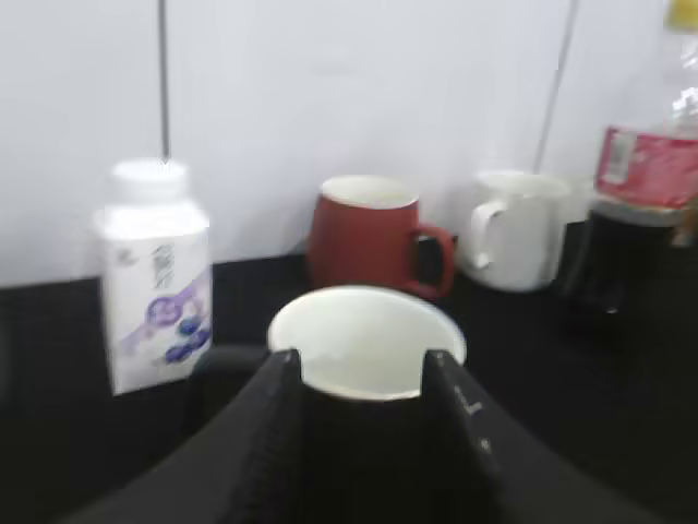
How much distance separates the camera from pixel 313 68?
452mm

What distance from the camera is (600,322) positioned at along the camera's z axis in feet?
1.292

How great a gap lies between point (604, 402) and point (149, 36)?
393 millimetres

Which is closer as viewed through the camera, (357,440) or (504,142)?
(357,440)

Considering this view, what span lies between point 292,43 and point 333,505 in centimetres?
35.3

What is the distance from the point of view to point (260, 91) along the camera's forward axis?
43.9 centimetres

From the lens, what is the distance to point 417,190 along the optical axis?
548 mm

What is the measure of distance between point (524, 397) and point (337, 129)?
0.906 ft

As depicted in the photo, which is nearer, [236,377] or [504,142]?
[236,377]

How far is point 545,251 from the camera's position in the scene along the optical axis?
0.467 meters

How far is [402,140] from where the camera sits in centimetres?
51.8

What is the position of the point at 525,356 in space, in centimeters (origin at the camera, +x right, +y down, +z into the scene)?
(12.1, 7.7, 37.0)

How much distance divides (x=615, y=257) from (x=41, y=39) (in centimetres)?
41.8

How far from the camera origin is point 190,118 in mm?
424

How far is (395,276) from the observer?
1.382 ft

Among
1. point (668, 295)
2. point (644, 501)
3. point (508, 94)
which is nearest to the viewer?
point (644, 501)

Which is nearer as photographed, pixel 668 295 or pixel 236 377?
pixel 236 377

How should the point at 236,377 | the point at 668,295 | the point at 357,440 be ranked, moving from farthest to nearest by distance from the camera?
the point at 668,295 → the point at 236,377 → the point at 357,440

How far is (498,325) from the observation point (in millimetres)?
405

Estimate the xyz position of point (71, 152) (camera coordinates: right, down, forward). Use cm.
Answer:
(-20.3, -6.7, 39.6)

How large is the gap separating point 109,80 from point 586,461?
391mm

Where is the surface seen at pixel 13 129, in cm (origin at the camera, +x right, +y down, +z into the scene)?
(-23.3, -7.9, 37.5)

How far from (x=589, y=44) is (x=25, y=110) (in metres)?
0.535
